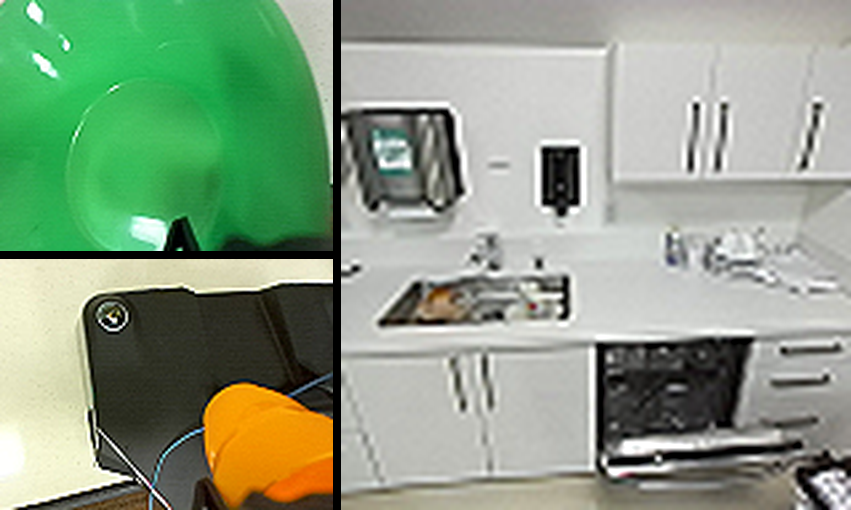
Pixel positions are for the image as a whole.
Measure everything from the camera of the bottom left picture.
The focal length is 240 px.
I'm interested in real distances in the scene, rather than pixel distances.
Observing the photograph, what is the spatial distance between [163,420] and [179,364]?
10.6 cm

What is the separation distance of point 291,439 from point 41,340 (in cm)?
70.9

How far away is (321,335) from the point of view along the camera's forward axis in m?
0.525

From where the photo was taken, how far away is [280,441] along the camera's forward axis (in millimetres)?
123

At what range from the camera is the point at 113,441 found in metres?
0.389

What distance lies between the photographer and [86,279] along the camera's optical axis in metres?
0.726

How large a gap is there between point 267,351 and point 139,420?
0.324 metres

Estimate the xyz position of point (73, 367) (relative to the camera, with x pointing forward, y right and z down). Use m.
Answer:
(0.689, -0.261, -0.049)

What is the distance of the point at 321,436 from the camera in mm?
117

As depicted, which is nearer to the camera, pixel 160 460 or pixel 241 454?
pixel 241 454

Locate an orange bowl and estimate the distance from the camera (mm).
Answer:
[286,447], 118 mm

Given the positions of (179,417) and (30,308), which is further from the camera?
(30,308)

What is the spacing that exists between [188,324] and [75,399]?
1.299 ft

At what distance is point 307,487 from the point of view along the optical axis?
0.130 m

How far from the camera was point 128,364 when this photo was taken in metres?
0.425

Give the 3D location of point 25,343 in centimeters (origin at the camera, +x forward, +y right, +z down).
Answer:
(67.5, -38.5, -11.3)

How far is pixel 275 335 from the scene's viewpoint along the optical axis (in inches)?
21.12

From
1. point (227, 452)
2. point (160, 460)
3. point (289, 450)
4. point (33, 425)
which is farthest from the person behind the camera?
point (33, 425)
